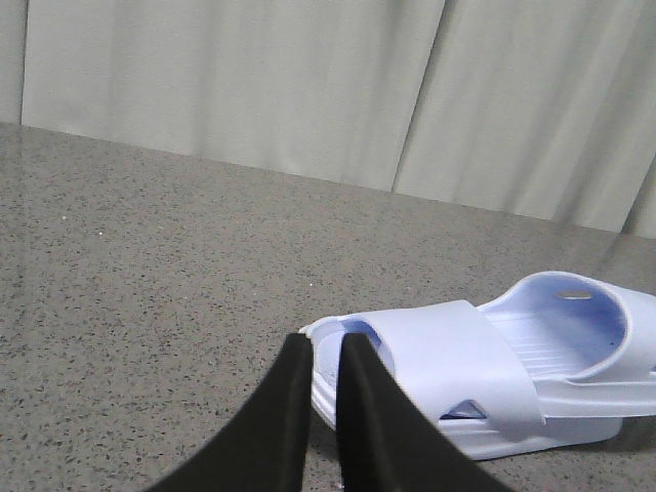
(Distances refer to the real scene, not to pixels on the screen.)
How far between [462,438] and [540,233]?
473mm

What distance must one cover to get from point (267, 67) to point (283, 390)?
0.53 meters

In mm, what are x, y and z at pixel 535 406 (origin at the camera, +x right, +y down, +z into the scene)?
(112, 98, 276)

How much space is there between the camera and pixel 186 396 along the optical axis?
0.909 feet

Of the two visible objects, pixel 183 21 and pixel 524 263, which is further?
pixel 524 263

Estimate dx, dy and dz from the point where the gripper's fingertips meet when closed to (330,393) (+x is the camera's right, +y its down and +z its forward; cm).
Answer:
(0.1, 5.5, 14.9)

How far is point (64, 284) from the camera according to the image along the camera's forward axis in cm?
33.2

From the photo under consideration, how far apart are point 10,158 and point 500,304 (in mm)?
442

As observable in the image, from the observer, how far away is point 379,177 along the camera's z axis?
2.158 feet

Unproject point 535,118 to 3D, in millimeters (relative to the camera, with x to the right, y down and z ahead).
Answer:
(272, -141, 669)

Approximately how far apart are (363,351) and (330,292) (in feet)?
1.01

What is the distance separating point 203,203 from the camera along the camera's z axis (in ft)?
1.61

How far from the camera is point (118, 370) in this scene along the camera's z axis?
11.07 inches

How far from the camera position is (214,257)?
16.09 inches

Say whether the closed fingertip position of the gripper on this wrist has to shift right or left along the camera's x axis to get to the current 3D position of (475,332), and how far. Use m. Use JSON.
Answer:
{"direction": "right", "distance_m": 0.088}

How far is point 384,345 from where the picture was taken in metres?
0.29

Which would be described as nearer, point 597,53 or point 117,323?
point 117,323

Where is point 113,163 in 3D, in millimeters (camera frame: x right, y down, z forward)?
(-218, -63, 515)

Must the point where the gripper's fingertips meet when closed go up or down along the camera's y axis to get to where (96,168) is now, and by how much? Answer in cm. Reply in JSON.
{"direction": "up", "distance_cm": 8.8}

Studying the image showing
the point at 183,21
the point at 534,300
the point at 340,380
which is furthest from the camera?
the point at 183,21

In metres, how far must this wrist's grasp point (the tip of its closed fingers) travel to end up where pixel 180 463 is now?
0.16

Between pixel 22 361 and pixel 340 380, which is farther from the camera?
pixel 22 361

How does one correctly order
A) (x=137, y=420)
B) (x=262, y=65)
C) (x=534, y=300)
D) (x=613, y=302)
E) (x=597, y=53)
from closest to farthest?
(x=137, y=420)
(x=613, y=302)
(x=534, y=300)
(x=262, y=65)
(x=597, y=53)

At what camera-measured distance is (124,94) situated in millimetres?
545

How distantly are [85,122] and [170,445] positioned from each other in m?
0.42

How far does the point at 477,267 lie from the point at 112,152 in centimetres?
40.3

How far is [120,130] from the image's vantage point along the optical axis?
562 millimetres
